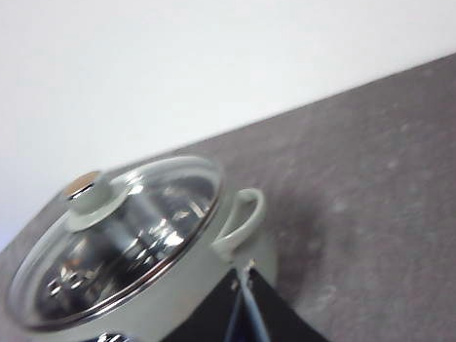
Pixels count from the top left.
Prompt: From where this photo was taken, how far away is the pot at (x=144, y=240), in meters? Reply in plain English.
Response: In this image, the depth of the pot at (x=144, y=240) is roughly 0.454m.

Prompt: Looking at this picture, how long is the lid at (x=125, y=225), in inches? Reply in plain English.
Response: The overall length of the lid at (x=125, y=225) works out to 8.9in.

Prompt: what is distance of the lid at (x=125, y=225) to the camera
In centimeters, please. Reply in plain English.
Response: From the lens, the lid at (x=125, y=225) is about 44.5cm away.

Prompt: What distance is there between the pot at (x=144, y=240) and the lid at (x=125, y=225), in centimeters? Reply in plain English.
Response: Taking depth into account, the pot at (x=144, y=240) and the lid at (x=125, y=225) are 2.5cm apart.

